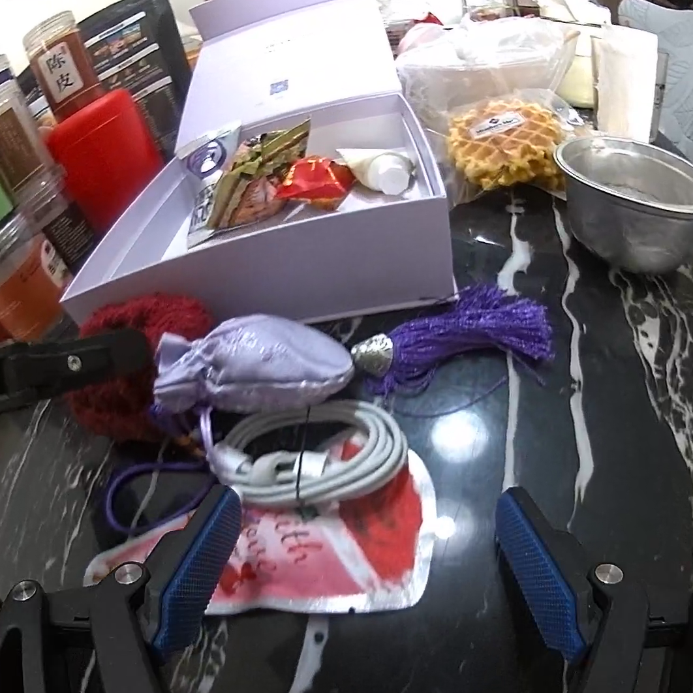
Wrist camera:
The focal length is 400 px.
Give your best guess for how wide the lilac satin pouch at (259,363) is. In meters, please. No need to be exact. 0.03 meters
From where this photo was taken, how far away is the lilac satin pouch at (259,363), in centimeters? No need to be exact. 13 centimeters
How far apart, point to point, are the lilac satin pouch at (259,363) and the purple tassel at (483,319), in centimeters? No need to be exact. 10 centimeters
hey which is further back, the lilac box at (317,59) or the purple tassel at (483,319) the lilac box
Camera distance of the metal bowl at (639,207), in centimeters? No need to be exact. 14 centimeters
